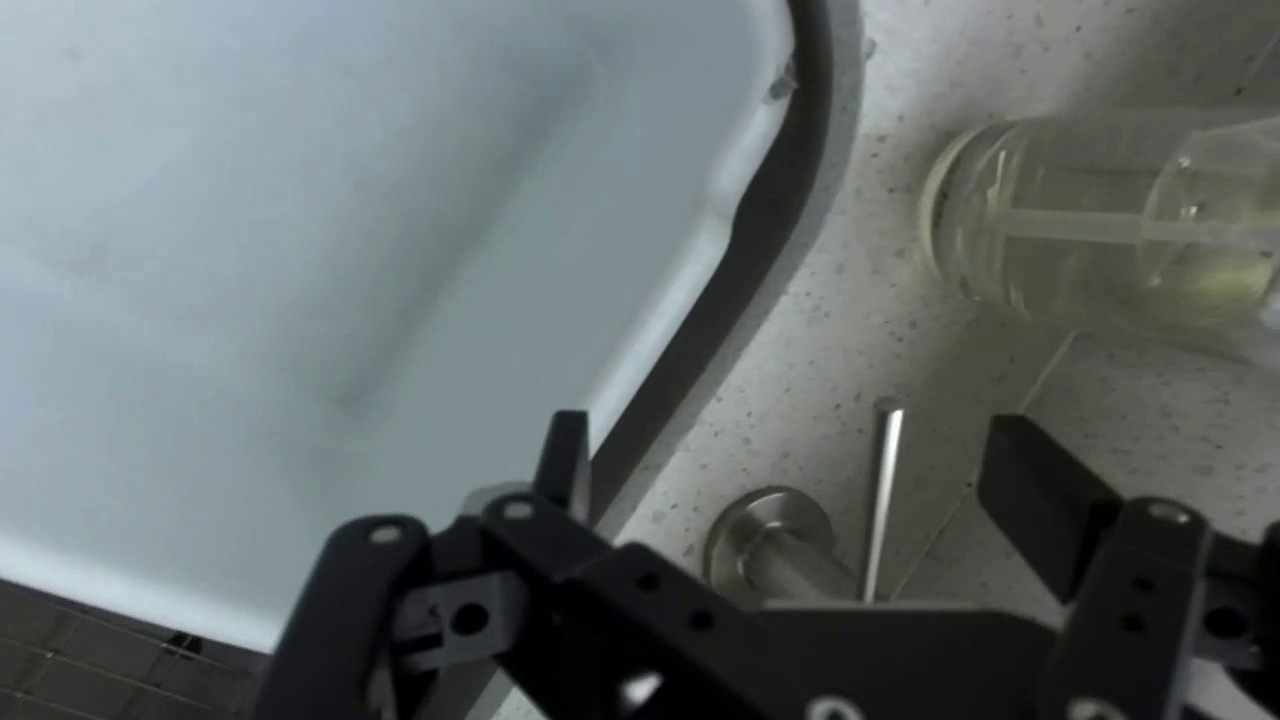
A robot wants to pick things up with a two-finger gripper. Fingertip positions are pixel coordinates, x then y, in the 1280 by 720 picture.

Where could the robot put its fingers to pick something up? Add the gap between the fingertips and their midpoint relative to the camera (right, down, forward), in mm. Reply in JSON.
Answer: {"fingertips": [[776, 465], [848, 598]], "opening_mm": 62, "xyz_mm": [57, 58, 248]}

